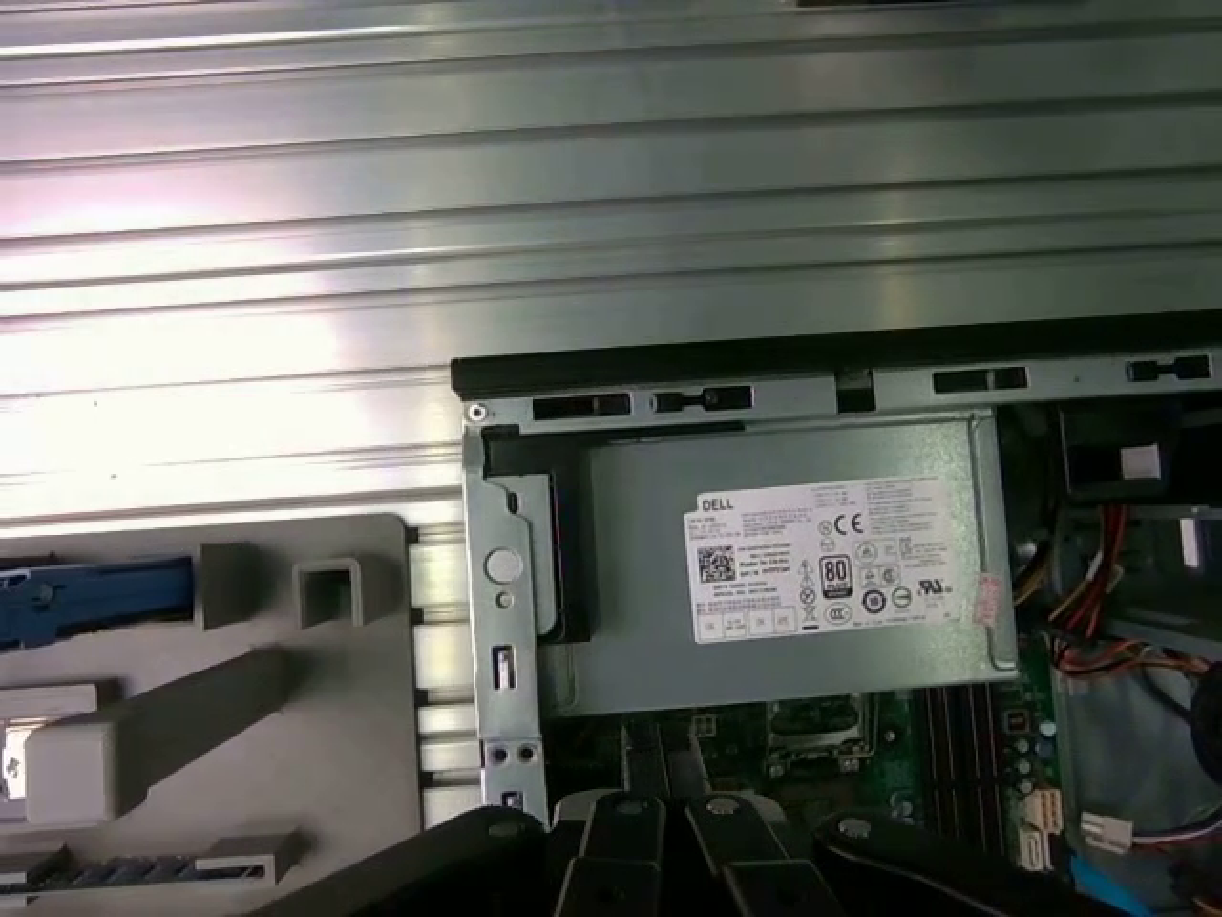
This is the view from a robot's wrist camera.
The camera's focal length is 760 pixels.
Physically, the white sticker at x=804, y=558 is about 77 mm in length.
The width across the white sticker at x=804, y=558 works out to 42 mm.
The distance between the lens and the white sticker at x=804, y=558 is 216 mm.
